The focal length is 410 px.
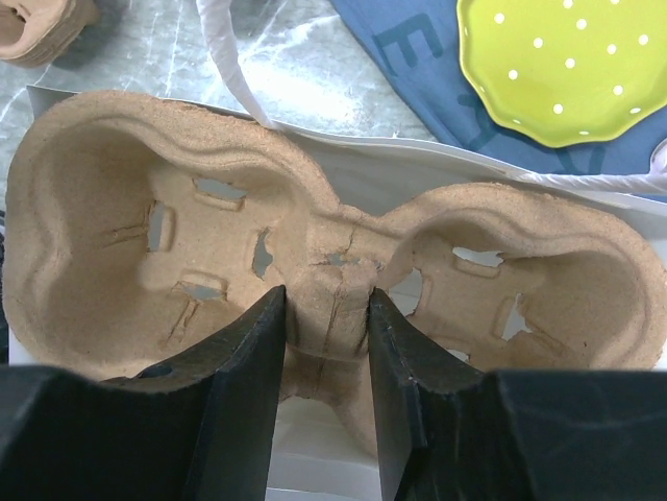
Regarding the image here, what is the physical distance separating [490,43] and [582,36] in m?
0.076

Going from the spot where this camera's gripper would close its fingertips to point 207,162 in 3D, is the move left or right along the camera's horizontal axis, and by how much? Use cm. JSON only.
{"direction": "left", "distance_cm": 3.4}

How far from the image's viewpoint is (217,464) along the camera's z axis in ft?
0.228

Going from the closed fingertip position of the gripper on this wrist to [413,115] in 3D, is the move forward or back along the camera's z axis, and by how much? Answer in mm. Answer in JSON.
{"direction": "forward", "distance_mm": 219}

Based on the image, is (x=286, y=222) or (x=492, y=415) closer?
(x=492, y=415)

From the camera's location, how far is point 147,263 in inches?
6.33

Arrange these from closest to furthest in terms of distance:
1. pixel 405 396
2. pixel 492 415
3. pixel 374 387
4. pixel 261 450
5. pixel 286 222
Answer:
pixel 492 415, pixel 405 396, pixel 261 450, pixel 374 387, pixel 286 222

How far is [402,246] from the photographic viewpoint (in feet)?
0.448

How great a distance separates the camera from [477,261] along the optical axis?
157 millimetres

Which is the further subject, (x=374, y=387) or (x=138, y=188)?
(x=138, y=188)

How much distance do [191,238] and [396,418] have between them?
0.115m

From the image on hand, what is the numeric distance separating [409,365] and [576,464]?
0.051m

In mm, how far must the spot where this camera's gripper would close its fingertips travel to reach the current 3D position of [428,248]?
42

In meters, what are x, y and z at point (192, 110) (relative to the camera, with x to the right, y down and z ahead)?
(-0.042, -0.039, 0.115)

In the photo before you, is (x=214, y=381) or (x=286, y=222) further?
(x=286, y=222)

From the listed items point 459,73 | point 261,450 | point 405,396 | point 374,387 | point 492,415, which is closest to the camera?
point 492,415

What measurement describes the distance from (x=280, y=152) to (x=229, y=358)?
60 mm

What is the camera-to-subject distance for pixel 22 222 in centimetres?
12.4

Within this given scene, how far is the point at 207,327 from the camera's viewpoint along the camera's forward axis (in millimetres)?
162

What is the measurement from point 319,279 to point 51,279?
87mm

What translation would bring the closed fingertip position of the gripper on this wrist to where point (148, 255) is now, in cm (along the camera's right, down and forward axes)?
(-7.1, -1.6, 1.1)

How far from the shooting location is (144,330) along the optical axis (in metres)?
0.157

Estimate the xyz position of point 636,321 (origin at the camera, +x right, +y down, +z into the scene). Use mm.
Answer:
(94, 24, 130)

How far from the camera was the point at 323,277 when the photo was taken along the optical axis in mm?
128

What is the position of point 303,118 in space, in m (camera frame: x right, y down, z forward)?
(-0.034, -0.119, 0.375)

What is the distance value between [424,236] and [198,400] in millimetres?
101

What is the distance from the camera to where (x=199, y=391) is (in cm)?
6.2
